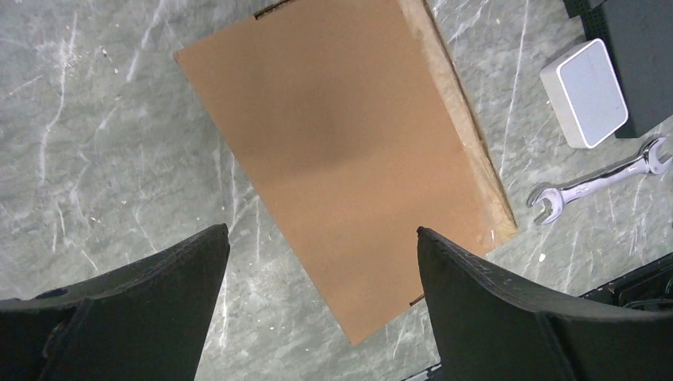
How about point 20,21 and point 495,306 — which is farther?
point 20,21

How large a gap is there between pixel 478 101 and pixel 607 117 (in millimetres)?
156

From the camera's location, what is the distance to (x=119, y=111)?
0.891 feet

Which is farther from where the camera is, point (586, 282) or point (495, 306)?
point (586, 282)

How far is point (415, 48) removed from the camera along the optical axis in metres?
0.263

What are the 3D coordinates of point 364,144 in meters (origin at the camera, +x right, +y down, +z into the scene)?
(0.022, -0.037, 0.263)

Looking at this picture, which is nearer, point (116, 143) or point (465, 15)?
point (116, 143)

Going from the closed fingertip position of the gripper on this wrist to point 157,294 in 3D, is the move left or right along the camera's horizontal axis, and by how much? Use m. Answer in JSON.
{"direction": "left", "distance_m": 0.041}

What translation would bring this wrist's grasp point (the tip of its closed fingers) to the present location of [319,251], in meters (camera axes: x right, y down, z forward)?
(-0.006, 0.028, 0.116)

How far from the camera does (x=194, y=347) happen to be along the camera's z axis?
114 millimetres

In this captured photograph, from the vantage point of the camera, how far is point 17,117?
255mm

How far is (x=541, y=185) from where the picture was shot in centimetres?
39.4

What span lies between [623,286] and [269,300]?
0.463 m

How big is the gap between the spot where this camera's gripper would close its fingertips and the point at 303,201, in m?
0.110

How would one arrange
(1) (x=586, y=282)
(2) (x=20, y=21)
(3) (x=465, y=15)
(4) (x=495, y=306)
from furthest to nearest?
1. (1) (x=586, y=282)
2. (3) (x=465, y=15)
3. (2) (x=20, y=21)
4. (4) (x=495, y=306)

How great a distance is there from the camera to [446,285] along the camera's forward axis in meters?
0.109

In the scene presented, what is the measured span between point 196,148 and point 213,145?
0.014m

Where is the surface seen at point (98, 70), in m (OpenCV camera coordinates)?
(-0.185, -0.096, 0.264)

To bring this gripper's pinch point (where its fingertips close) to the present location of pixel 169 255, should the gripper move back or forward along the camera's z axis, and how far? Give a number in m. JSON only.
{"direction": "back", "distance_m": 0.044}

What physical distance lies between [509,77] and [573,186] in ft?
0.514

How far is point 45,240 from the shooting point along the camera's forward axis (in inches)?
10.61

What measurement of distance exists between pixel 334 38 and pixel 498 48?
8.21 inches

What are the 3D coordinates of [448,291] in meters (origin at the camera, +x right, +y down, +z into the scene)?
(0.036, 0.031, 0.108)

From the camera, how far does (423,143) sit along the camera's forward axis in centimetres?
27.6

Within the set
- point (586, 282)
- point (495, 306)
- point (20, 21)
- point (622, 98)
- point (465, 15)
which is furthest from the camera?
point (586, 282)

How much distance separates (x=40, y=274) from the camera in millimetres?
272

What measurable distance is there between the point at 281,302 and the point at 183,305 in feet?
0.766
